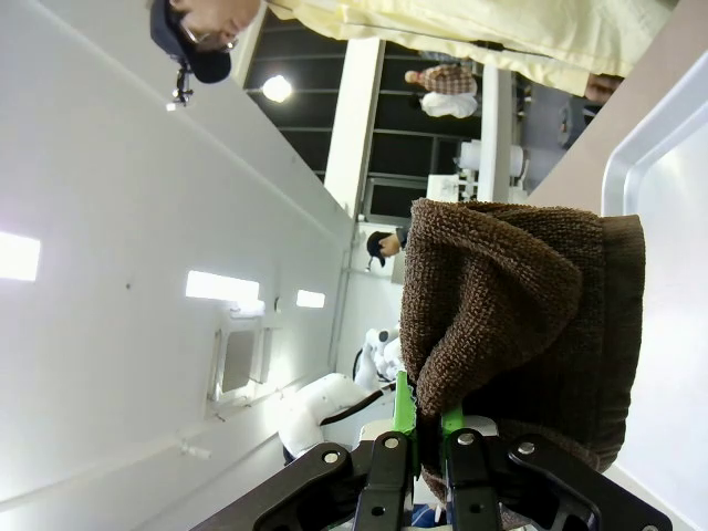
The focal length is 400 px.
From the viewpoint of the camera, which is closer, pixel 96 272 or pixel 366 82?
pixel 96 272

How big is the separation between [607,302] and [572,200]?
0.57 m

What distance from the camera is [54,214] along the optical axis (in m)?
1.41

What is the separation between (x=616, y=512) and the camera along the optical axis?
60 millimetres

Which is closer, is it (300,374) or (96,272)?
(96,272)

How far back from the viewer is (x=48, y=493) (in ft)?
4.32

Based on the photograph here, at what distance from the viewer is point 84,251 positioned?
5.325ft

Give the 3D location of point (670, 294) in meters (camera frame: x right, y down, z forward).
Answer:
(0.285, 0.015, 0.275)

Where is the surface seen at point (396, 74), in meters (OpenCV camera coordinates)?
(0.818, -3.424, 6.203)

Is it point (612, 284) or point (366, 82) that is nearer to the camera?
point (612, 284)

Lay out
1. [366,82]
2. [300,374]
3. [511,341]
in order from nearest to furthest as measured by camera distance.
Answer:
[511,341] → [300,374] → [366,82]

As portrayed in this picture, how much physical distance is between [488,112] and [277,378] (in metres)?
3.23

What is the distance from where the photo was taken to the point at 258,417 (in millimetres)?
3696

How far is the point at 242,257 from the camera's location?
3.20 meters

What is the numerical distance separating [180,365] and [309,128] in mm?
4674

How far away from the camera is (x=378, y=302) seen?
594.4 centimetres

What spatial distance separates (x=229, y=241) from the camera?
296.4 cm

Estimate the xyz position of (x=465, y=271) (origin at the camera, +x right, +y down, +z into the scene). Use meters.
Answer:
(0.034, -0.002, 0.115)

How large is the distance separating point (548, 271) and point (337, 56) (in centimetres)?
702.6

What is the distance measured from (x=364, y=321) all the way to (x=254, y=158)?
3337mm

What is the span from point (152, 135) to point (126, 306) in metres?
0.95

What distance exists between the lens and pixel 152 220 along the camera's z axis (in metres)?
2.09

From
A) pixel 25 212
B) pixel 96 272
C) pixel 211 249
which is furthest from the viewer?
pixel 211 249
